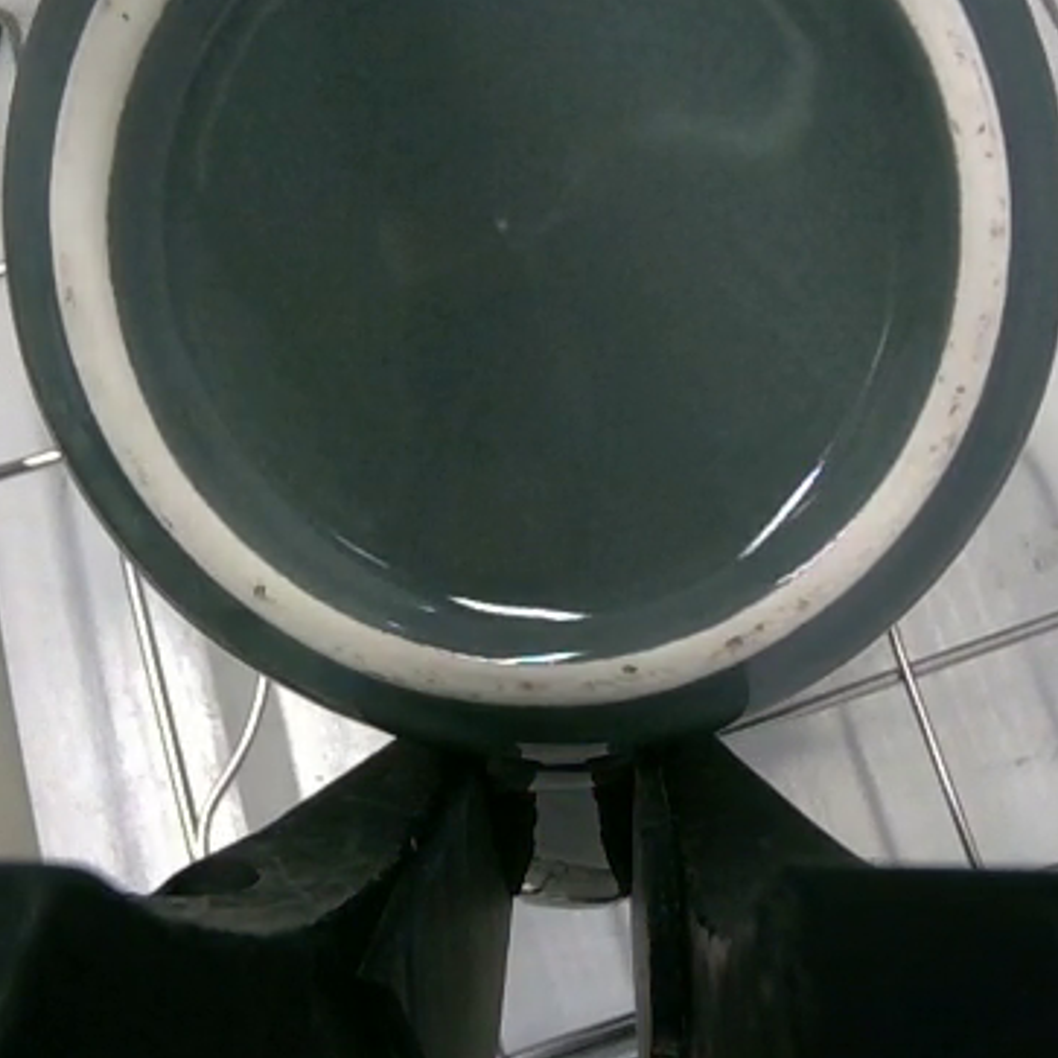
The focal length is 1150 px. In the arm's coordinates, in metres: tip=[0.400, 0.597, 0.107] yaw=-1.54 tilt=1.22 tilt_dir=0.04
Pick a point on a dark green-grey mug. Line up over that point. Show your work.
Dark green-grey mug: at (537, 225)
Where the gripper would land: (574, 666)
Gap right in the image ≈ 0.003 m
Gap up in the image ≈ 0.021 m
Image right, in the arm's axes = (cos(yaw), sin(yaw)) = (cos(-1.54), sin(-1.54)) = (0.031, -1.000)
Image up, in the arm's axes = (-sin(yaw), cos(yaw)) = (1.000, 0.031)
Move = gap right × image right + gap up × image up = 0.003 × (0.031, -1.000) + 0.021 × (1.000, 0.031) = (0.021, -0.002) m
Target = tip + move = (0.400, 0.597) + (0.021, -0.002) = (0.421, 0.595) m
Length of the move = √(0.021² + (-0.002)²) = 0.021 m
Lined up already (within 0.02 m)? 0.021 ≥ 0.02, so no
